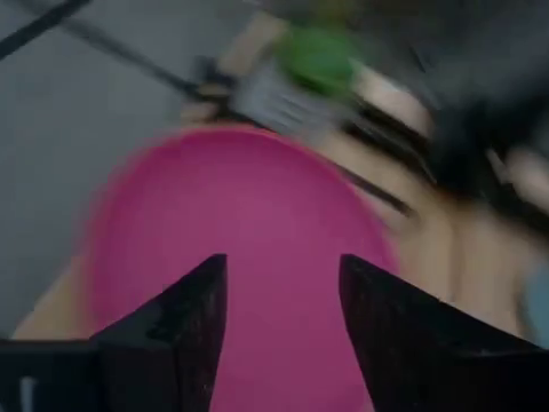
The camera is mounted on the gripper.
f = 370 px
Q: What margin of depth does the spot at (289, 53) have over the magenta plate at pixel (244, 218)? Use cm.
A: 15.5
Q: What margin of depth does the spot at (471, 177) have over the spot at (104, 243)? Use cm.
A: 37.0
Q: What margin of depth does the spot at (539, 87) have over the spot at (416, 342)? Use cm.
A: 41.5
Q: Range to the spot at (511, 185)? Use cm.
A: 57.9
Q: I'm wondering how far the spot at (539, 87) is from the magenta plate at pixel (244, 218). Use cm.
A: 44.9
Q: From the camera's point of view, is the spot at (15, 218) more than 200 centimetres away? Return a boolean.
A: False
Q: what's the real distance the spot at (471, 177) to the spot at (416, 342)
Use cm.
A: 58.0
